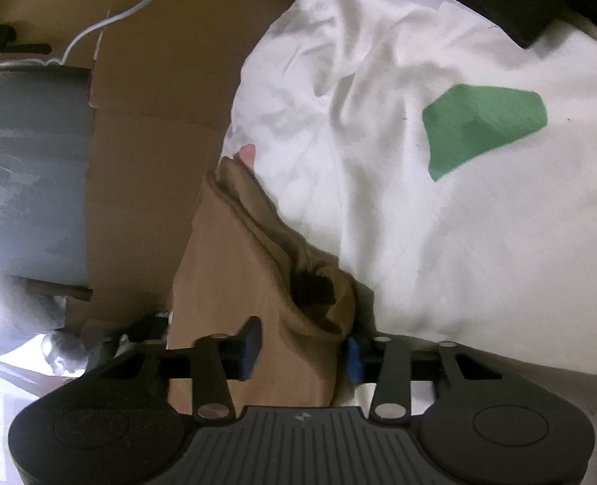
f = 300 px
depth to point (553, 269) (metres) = 0.067
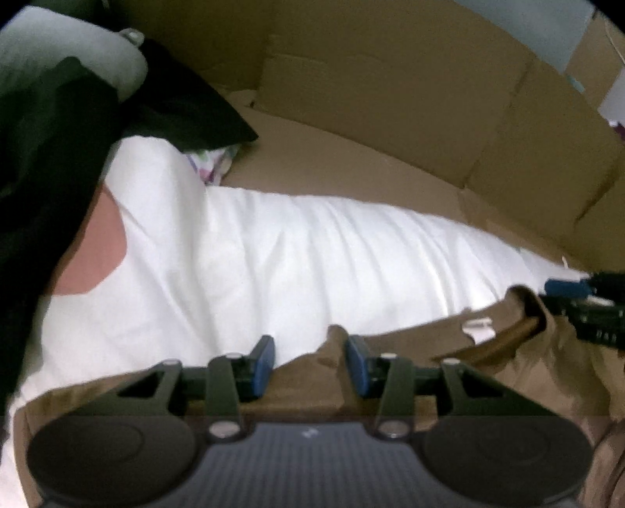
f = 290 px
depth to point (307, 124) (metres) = 0.326
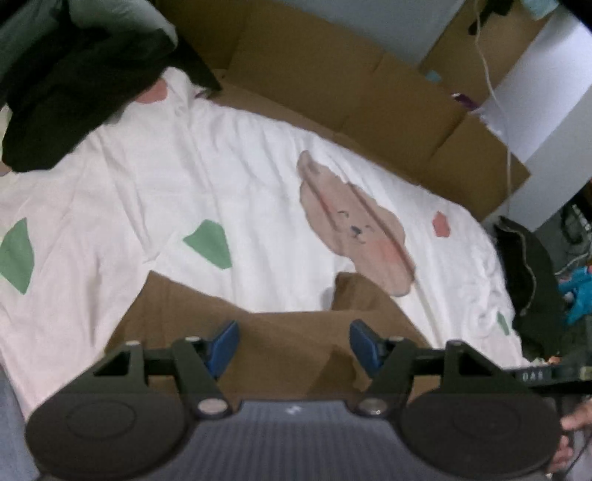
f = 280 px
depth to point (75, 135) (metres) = 0.222
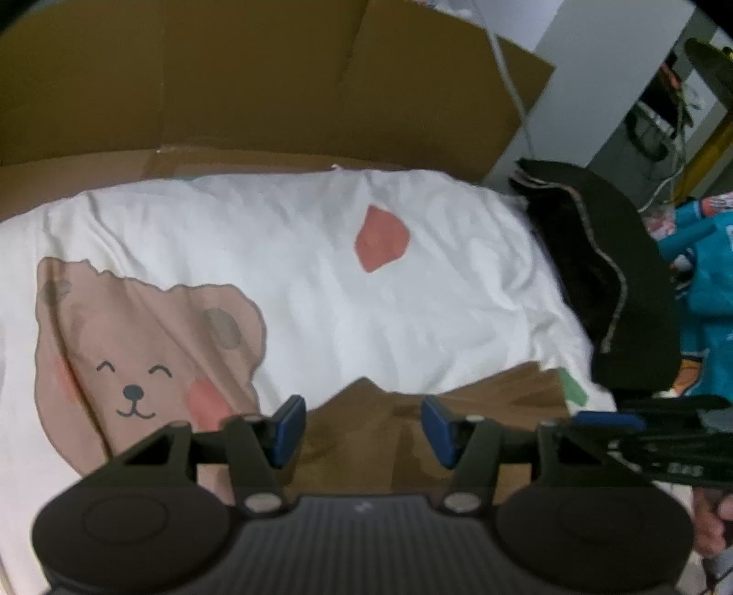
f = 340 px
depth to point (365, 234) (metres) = 0.303
